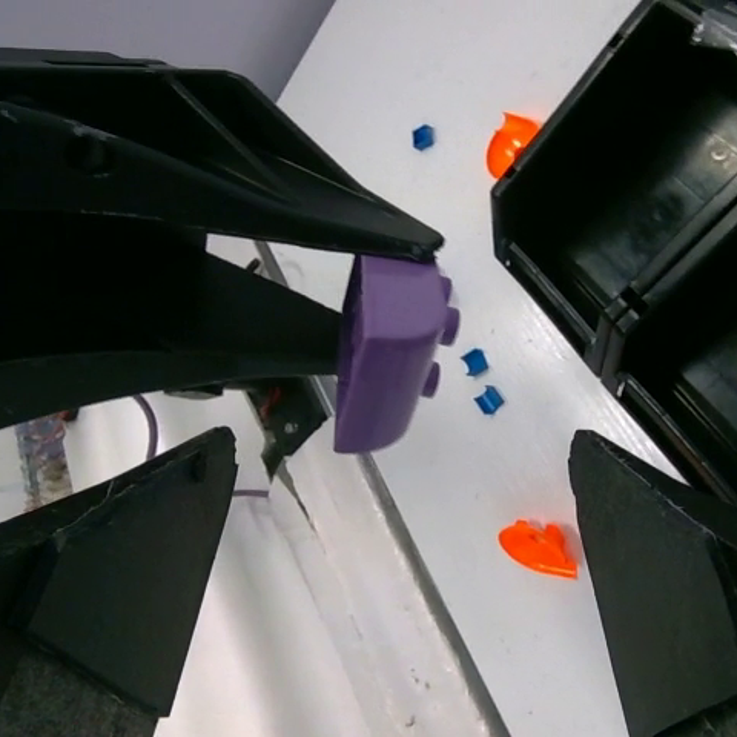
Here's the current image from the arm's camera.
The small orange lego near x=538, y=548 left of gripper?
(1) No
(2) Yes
(1) No

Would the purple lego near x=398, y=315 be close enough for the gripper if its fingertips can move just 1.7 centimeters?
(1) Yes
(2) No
(2) No

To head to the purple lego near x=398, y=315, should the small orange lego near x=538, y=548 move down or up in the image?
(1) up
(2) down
(1) up

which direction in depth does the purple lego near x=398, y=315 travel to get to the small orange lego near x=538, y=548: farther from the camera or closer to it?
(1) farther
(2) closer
(1) farther

